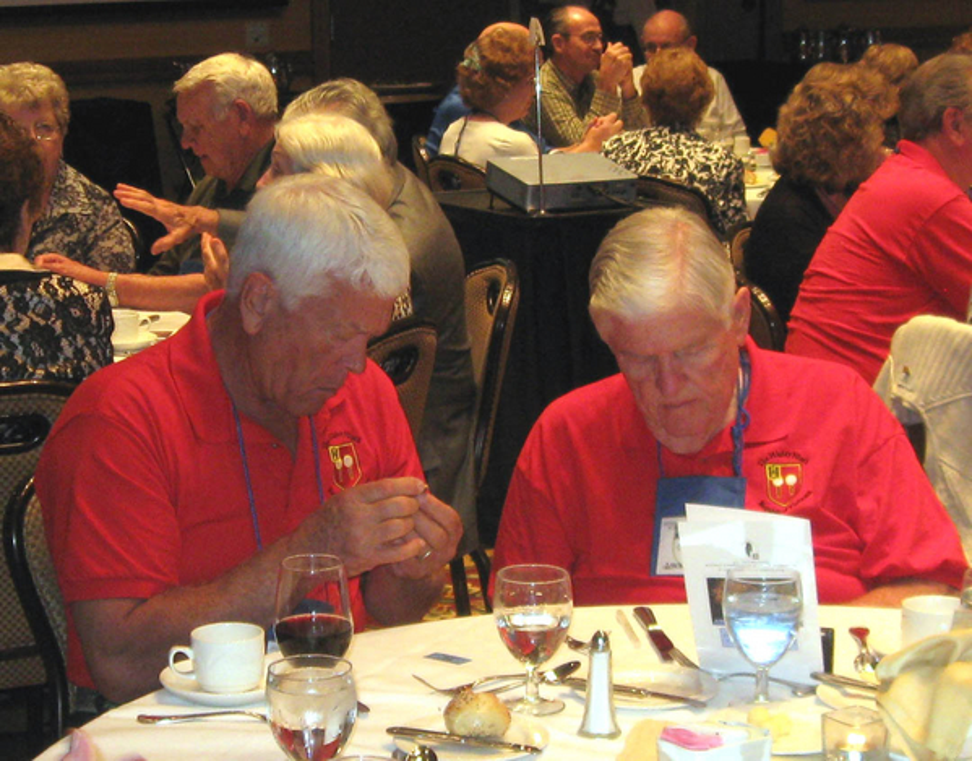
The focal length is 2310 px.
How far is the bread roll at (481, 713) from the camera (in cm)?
229.1
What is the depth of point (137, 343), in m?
4.265
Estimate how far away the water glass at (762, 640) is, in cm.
235.8
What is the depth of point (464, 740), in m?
2.285
